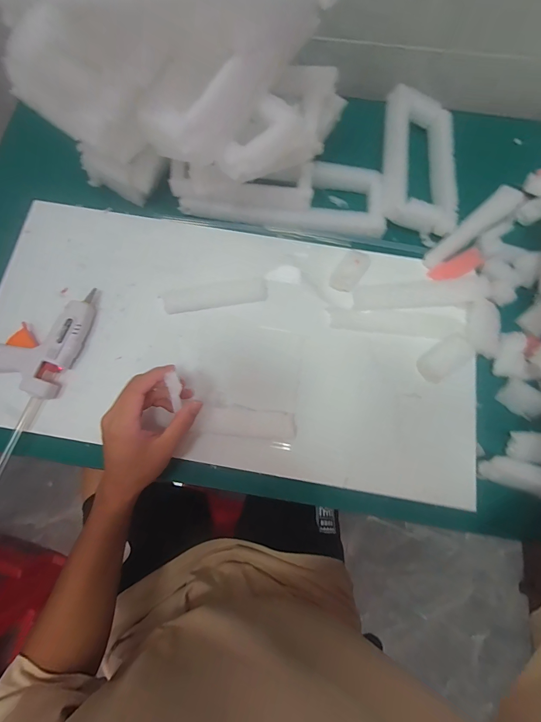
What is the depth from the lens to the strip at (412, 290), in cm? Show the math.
Edges: (353, 301), (489, 288)
True size across the line of sight ≈ 16.8 cm
Size in the image = sqrt((489 - 353)^2 + (301 - 288)^2) = 137 px
Focal length ≈ 350 px
Distance from the camera = focal length * true size / size in the image = 350 * 16.8 / 137 = 42.9 cm
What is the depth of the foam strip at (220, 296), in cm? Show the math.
Edges: (162, 303), (267, 288)
True size across the line of sight ≈ 13.3 cm
Size in the image = sqrt((267 - 162)^2 + (303 - 288)^2) = 106 px
Distance from the camera = focal length * true size / size in the image = 350 * 13.3 / 106 = 43.9 cm
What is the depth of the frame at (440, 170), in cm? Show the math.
Edges: (420, 92), (420, 233)
True size across the line of sight ≈ 19.1 cm
Size in the image = 233 - 92 = 141 px
Distance from the camera = focal length * true size / size in the image = 350 * 19.1 / 141 = 47.4 cm
